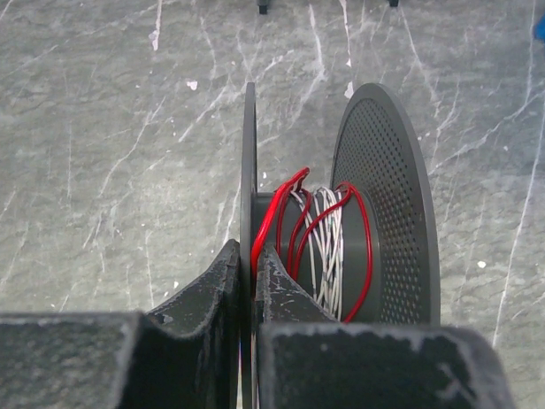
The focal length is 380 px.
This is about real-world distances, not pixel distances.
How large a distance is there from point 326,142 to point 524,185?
0.214 metres

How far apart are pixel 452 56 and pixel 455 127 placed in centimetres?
9.0

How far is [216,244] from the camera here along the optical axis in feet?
1.292

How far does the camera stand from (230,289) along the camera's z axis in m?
0.097

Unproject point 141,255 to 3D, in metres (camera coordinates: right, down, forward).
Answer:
(-0.136, 0.053, 0.393)

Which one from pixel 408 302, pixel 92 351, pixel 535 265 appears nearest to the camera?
pixel 92 351

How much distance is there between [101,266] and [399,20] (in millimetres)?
436

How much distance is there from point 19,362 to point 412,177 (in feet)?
0.446

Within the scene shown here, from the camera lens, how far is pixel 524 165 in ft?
1.345

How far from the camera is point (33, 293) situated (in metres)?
0.385

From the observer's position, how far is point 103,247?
0.395 metres

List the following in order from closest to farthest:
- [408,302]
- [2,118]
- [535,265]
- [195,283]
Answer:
[195,283], [408,302], [535,265], [2,118]

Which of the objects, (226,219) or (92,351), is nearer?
(92,351)

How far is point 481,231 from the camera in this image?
394 millimetres

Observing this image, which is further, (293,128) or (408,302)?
(293,128)

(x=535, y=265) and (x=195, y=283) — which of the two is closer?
(x=195, y=283)

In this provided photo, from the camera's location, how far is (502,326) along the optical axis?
37.3 centimetres

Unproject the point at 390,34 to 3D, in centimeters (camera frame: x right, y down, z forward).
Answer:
(13.9, -19.9, 44.7)

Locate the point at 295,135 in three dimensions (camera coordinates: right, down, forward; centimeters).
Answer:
(2.6, -7.5, 42.0)

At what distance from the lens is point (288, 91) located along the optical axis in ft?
1.417

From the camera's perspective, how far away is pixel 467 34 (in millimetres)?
446

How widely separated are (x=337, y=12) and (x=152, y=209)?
315mm

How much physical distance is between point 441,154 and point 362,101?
0.257 metres
